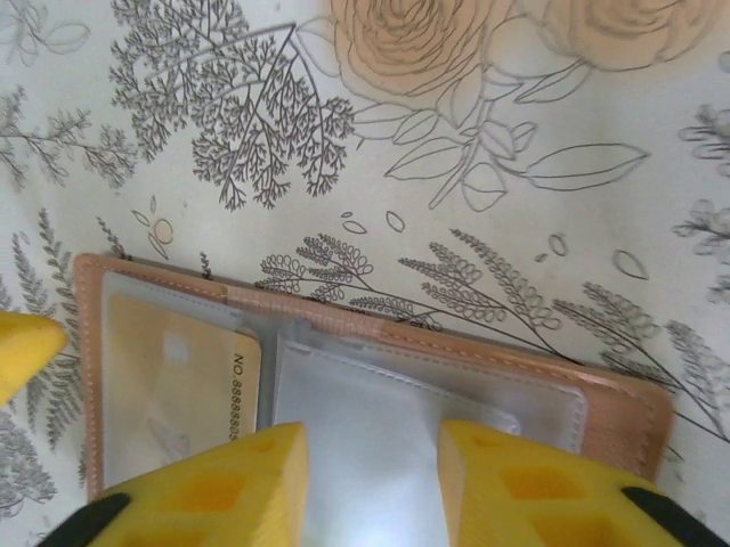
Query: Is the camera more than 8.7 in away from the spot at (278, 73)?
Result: No
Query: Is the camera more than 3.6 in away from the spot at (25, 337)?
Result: Yes
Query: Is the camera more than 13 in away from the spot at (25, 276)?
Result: No
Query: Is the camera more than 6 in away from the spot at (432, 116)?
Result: No
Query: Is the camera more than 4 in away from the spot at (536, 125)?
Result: No
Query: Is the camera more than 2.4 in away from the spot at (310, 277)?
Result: Yes
